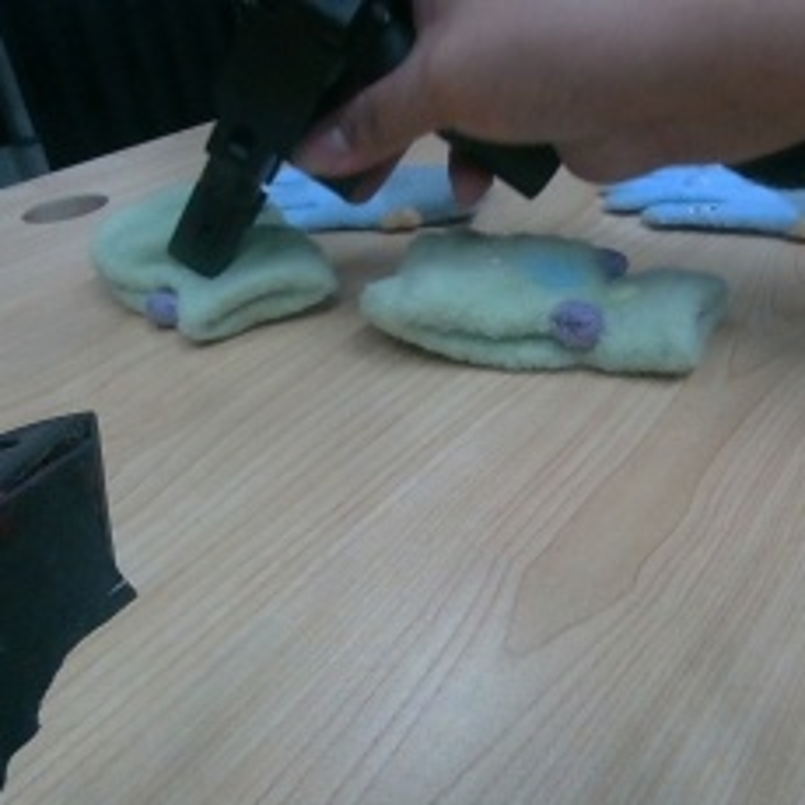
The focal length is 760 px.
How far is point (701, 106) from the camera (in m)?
0.207
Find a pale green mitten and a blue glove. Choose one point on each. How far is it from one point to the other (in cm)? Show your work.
Pale green mitten: pixel (505, 302), depth: about 24.5 cm
Blue glove: pixel (680, 197), depth: about 34.5 cm
Offset in the image plane: about 11.3 cm
Depth offset = 34.5 - 24.5 = 10.0 cm
Total distance = sqrt(offset in the image plane^2 + depth offset^2) = sqrt(11.3^2 + 10.0^2) = 15.1 cm
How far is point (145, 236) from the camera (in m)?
0.305
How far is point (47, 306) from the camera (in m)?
0.333
